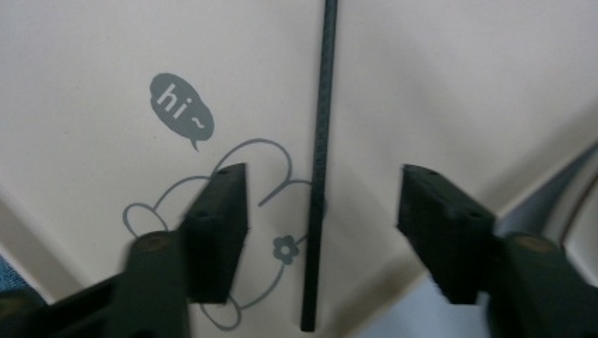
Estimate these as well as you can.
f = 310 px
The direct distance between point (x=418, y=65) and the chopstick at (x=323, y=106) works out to 41 mm.
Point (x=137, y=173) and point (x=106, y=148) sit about 17 mm from each other.
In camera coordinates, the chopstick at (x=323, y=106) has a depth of 124 mm.
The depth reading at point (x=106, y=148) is 127 mm.
